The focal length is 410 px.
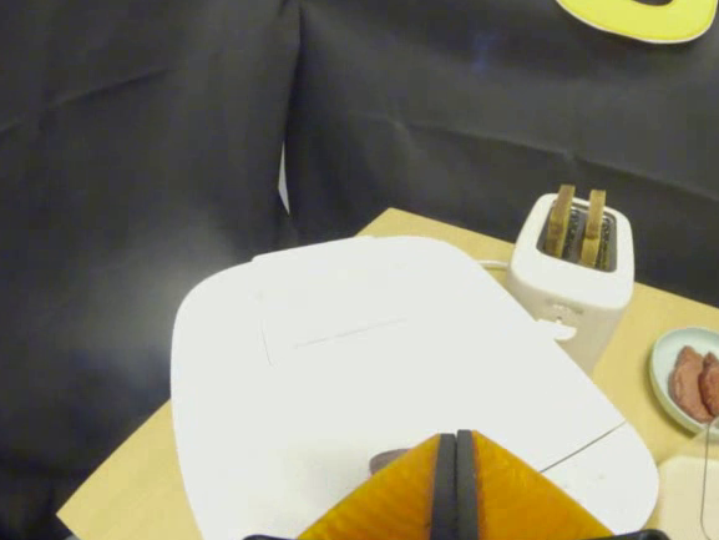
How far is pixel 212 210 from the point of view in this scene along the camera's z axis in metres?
0.812

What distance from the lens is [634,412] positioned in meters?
0.385

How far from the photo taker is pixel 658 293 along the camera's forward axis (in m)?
0.570

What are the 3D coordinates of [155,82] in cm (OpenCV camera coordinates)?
(-39.7, -37.2, 58.4)

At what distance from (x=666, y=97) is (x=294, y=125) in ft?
2.683

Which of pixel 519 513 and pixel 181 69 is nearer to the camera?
pixel 519 513

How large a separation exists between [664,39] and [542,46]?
218 millimetres

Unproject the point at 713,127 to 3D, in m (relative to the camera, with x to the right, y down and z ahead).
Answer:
(0.574, -0.279, 0.425)

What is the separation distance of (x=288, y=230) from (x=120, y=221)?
50.0cm

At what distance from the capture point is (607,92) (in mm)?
512

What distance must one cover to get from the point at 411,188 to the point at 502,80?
1.110 feet

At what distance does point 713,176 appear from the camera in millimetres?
469

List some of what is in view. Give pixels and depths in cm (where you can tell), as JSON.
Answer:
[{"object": "white toaster", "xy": [576, 274], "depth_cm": 37.1}, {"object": "small brown button", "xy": [384, 459]}, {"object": "white rice cooker", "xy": [371, 359]}]

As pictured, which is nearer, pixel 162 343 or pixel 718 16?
pixel 718 16

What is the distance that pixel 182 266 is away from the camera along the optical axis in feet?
2.664

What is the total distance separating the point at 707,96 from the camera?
1.321 feet

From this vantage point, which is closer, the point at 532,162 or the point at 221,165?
the point at 532,162

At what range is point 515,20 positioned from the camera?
1.708ft
